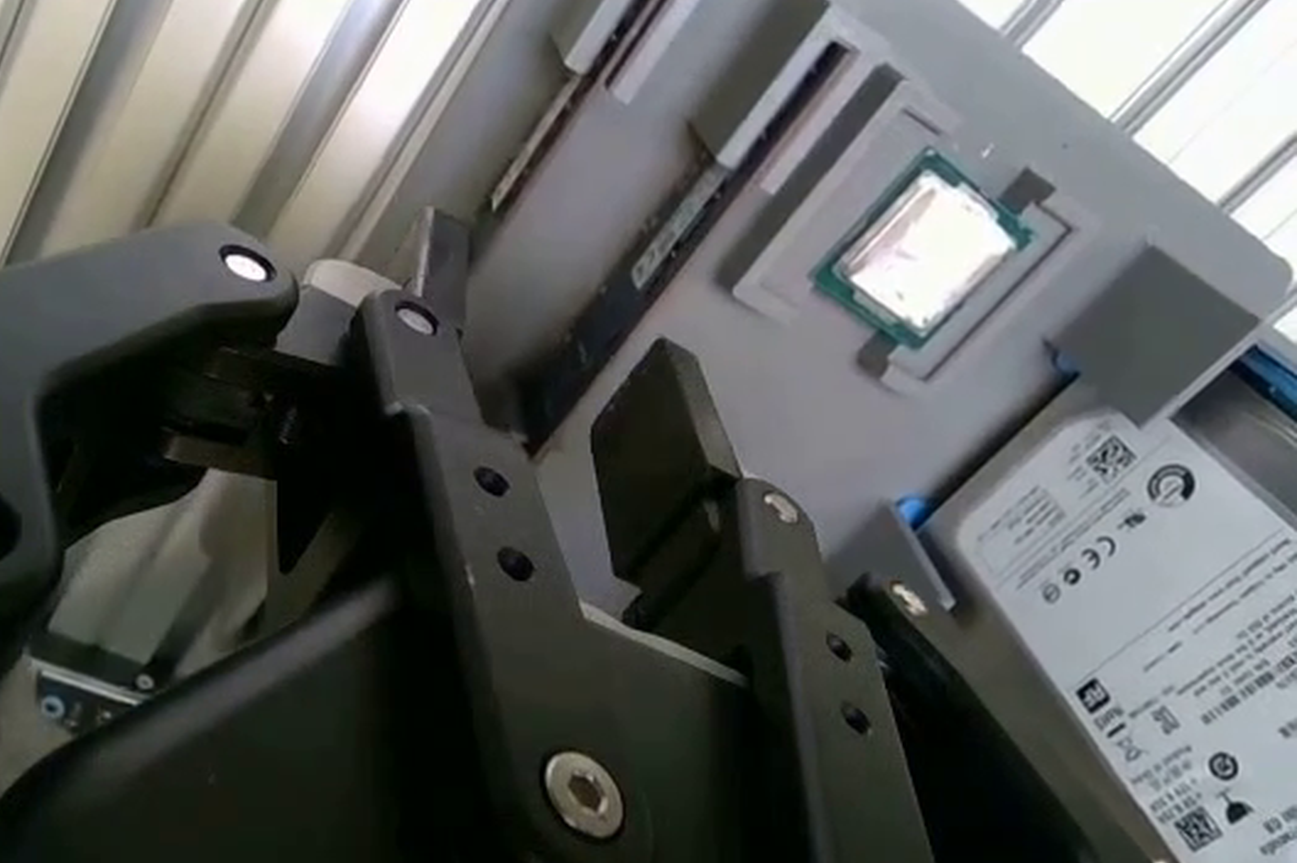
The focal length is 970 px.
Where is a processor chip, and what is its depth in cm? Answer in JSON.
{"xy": [935, 239], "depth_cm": 21.4}
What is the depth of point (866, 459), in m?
0.260
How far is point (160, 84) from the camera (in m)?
0.202
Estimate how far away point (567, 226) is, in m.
0.218
